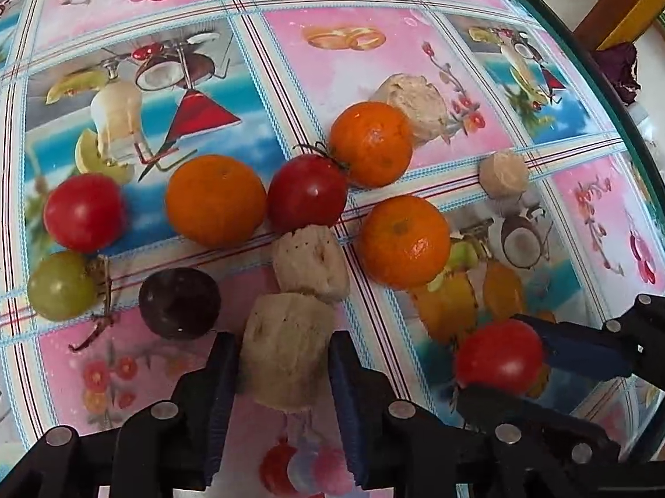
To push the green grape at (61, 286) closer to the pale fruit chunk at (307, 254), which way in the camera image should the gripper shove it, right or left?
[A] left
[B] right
[B] right
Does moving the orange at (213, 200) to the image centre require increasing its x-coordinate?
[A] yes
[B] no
[A] yes
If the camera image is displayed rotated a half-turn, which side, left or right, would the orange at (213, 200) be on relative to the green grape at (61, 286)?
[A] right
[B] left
[B] left
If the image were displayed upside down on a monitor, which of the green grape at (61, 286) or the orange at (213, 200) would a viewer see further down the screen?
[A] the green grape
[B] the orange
[B] the orange
